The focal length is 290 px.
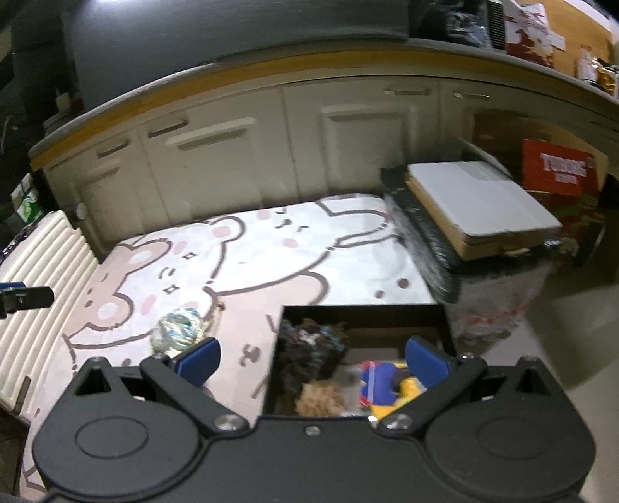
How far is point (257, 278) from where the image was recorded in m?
0.490

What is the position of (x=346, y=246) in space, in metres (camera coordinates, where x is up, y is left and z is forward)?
(0.040, -0.055, 0.531)

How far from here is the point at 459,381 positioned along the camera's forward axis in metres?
0.072

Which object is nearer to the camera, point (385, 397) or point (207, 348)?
point (207, 348)

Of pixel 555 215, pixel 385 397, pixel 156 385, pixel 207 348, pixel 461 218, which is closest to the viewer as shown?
pixel 156 385

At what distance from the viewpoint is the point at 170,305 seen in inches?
18.20

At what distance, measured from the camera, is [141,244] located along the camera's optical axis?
643 mm

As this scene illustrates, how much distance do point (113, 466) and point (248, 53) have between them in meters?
0.603

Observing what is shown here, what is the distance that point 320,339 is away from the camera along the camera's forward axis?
1.042 feet

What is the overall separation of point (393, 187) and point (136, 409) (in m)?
0.572

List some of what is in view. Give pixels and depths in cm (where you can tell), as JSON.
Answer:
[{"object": "ball", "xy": [177, 329], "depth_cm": 37.8}, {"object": "flat white carton", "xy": [480, 201], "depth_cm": 38.5}, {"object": "red Tuborg box", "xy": [557, 166]}, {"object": "black box", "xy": [364, 321], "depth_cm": 34.8}]

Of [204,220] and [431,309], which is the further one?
[204,220]

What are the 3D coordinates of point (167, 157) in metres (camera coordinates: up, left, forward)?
(0.262, 0.353, 0.581)

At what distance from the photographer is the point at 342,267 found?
1.600 feet

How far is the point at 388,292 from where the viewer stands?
43.4cm

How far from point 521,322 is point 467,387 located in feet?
2.067

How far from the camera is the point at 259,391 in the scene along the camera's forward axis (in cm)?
32.8

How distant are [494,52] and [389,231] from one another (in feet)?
1.690
